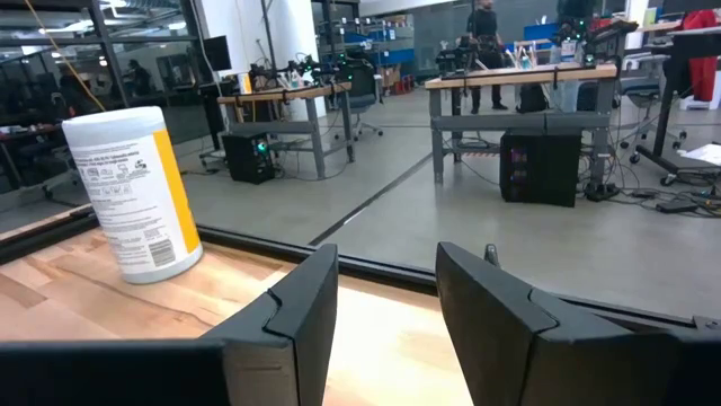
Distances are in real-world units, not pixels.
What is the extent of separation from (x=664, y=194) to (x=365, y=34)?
414.1 cm

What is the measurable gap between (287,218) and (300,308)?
2.589 meters

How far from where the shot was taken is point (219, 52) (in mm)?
3643

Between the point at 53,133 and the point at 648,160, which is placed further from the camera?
the point at 53,133

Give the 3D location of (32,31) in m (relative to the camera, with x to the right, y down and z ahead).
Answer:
(-3.226, -1.651, 3.579)

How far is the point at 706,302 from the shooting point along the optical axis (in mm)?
1437

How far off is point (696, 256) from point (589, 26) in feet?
5.275

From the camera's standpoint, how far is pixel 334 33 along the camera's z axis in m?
4.899

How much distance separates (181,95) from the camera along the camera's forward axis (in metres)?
4.858

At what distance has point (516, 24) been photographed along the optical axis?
4.251 meters

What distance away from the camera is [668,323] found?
0.298 m

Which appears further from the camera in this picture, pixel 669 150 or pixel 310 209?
pixel 669 150

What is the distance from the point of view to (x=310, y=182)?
328.6cm

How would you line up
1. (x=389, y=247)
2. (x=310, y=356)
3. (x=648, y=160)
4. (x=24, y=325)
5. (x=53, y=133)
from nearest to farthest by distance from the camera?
1. (x=310, y=356)
2. (x=24, y=325)
3. (x=389, y=247)
4. (x=648, y=160)
5. (x=53, y=133)

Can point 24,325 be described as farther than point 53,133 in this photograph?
No

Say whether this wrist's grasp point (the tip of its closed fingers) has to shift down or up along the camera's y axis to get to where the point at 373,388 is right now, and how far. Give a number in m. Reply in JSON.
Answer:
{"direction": "down", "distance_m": 0.129}

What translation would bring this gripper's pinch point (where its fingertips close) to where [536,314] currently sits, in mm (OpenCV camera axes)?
(21, 2, -45)

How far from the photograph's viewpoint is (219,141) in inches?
172.79

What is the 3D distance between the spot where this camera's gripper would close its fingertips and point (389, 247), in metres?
2.011

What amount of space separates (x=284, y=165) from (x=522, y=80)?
2368mm

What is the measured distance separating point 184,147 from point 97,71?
1.263 metres

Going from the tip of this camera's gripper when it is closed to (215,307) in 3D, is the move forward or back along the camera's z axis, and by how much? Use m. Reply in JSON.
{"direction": "forward", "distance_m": 0.298}

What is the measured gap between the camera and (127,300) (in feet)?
1.434

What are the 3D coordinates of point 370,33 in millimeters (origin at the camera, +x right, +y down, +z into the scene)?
(165, -2351, 5197)

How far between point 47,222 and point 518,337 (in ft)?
2.846

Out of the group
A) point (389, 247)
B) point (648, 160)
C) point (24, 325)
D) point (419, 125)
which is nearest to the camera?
point (24, 325)

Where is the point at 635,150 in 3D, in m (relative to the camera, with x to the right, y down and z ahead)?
(2.309, -0.397, 3.008)
